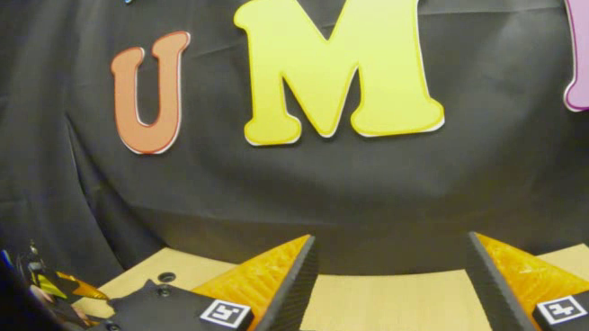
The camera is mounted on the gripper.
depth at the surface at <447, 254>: 53 cm
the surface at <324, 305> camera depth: 58 cm
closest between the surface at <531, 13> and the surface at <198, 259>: the surface at <531, 13>
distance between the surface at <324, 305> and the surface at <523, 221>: 48 cm
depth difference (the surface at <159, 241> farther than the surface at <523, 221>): 35 cm
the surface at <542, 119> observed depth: 36 cm
